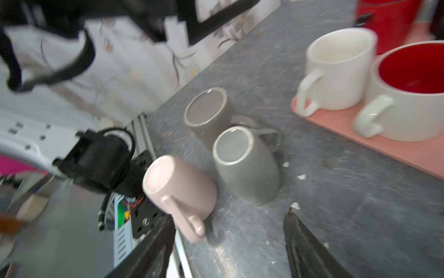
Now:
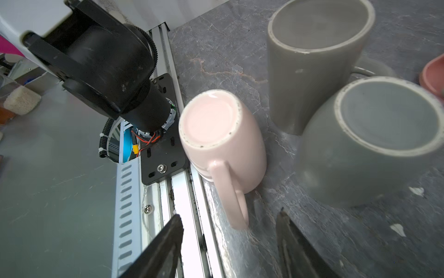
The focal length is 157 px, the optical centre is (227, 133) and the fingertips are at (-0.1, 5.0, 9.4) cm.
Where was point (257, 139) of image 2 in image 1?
[192, 177]
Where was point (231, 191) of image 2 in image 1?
[180, 215]
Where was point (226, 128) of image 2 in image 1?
[166, 176]
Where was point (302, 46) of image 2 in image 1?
[202, 121]
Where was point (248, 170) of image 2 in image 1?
[194, 199]
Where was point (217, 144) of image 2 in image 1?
[161, 186]
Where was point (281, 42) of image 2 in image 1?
[192, 123]
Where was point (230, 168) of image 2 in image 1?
[176, 199]
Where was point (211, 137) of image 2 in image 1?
[158, 183]
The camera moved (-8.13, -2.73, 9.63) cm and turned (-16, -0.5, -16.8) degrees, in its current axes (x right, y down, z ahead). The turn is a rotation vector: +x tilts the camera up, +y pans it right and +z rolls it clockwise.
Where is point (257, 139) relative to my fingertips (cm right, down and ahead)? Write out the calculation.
Match in image 1: (192, 177)
Lens distortion: small
Corrected for the turn = (192, 177) rotated by (16, 0.5, 16.8) degrees = (190, 121)
Shift in x = 190 - 257 = -67 px
Pixels from centre = 190 - 227 = -37 px
Depth = (focal length * move right - pixels from centre * move ahead) / shift = (157 * (-8.13) - (-37) * 9.63) / (-67) = (-1276.41 - (-356.31)) / (-67) = -920.1 / (-67) = 13.7 cm
Right of the camera = (x - centre x) * depth / focal length = (257 - 227) * 13.7 / 157 = 2.6 cm
Down from the camera = (y - centre y) * depth / focal length = (139 - 133) * 13.7 / 157 = 0.5 cm
Offset = (right, down, depth) - fingertips = (2.6, 0.5, 13.7) - (-0.1, 5.0, 9.4) = (2.7, -4.5, 4.3) cm
Is that point where the fingertips would close? no
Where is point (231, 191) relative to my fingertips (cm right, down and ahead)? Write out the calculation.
Match in image 1: (180, 215)
Lens distortion: small
Corrected for the turn = (180, 215) rotated by (16, 0.5, 16.8) degrees = (172, 151)
Shift in x = 172 - 231 = -59 px
Pixels from centre = 172 - 227 = -55 px
Depth = (focal length * move right - pixels from centre * move ahead) / shift = (157 * (-8.13) - (-55) * 9.63) / (-59) = (-1276.41 - (-529.65)) / (-59) = -746.76 / (-59) = 12.7 cm
Right of the camera ~ 0.3 cm
Down from the camera ~ 4.4 cm
Offset = (right, down, depth) - fingertips = (0.3, 4.4, 12.7) - (-0.1, 5.0, 9.4) = (0.4, -0.6, 3.3) cm
Is that point where the fingertips would close? no
